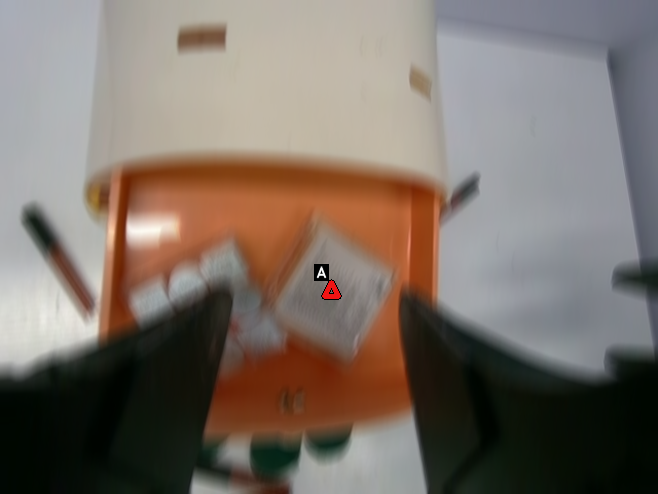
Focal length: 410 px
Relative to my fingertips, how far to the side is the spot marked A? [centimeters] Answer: right: 0.7
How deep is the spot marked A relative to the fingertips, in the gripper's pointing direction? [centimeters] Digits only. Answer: 5.7
